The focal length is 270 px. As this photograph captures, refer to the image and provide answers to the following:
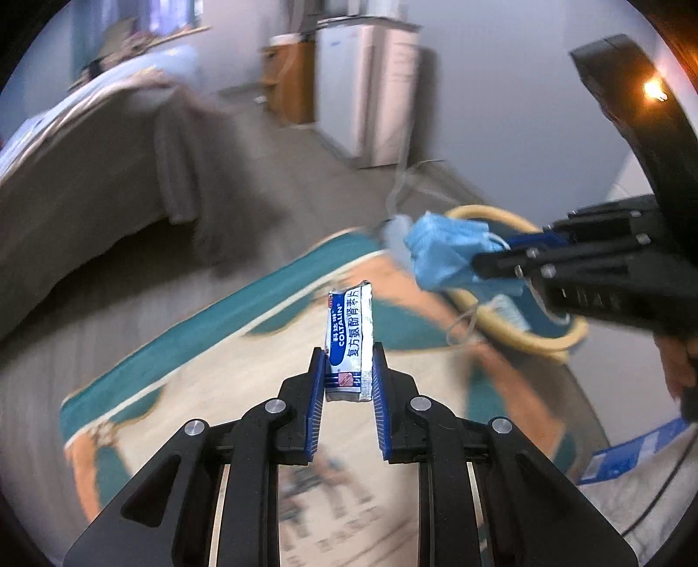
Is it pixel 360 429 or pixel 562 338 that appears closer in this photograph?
pixel 360 429

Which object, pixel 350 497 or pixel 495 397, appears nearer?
pixel 350 497

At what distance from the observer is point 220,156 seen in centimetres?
59.4

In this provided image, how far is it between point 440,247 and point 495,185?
749 millimetres

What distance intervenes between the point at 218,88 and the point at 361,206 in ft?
8.490

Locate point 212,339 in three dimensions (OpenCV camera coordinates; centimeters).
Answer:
(-14.4, 5.4, 25.3)

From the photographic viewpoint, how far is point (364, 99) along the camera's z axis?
727 mm

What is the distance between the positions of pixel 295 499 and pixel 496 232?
18.28 inches

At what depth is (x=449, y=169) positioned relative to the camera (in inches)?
33.99

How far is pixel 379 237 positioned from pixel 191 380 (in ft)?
1.939

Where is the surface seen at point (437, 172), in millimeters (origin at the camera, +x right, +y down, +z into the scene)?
(328, -433, 909)

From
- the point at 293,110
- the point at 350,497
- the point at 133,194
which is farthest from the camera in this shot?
the point at 293,110

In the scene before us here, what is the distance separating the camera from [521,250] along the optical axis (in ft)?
0.425

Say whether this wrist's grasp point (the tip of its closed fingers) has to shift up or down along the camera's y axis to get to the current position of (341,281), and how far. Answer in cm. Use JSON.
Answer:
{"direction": "up", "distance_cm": 4.3}

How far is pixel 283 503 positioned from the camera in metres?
0.173

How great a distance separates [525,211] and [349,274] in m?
0.650

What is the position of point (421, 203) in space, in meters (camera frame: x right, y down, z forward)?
(0.237, -0.278, 0.837)

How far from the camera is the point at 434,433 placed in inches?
2.45

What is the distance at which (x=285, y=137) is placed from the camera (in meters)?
1.151

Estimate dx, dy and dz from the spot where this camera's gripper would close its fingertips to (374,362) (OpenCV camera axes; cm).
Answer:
(1.0, -0.5, -2.5)

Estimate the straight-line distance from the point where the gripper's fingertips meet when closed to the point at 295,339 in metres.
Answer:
0.149

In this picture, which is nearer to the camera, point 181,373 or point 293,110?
point 181,373

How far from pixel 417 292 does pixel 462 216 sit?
156 mm

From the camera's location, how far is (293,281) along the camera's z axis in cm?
30.1

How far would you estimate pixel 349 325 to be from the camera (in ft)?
0.401

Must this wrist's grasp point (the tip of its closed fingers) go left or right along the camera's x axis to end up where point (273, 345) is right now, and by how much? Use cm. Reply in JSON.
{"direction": "left", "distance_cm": 7.7}

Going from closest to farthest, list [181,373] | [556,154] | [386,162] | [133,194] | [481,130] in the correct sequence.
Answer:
[181,373]
[133,194]
[556,154]
[481,130]
[386,162]
